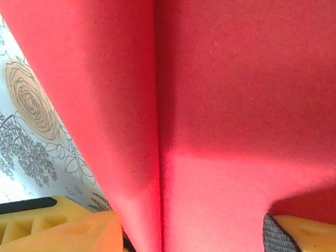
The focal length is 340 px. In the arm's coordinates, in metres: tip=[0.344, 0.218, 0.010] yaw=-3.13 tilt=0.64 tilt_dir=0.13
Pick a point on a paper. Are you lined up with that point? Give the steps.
Paper: at (264, 42)
Where the gripper would land if lowered vertically: (215, 208)
Error right in the picture ~ 0.011 m
Error up in the picture ~ 0.053 m
Picture right, in the arm's axes = (cos(yaw), sin(yaw)) = (cos(-3.13), sin(-3.13)) = (-1.000, -0.012)
Picture up, in the arm's axes = (-sin(yaw), cos(yaw)) = (0.012, -1.000)
Move = error right * picture right + error up * picture up = 0.011 * (-1.000, -0.012) + 0.053 * (0.012, -1.000) = (-0.010, -0.053) m
New position = tip + move = (0.344, 0.218) + (-0.010, -0.053) = (0.334, 0.165) m
Length of the move = sqrt((-0.010)**2 + (-0.053)**2) = 0.054 m
Lined up (within 0.02 m)? 0.054 >= 0.02, so no
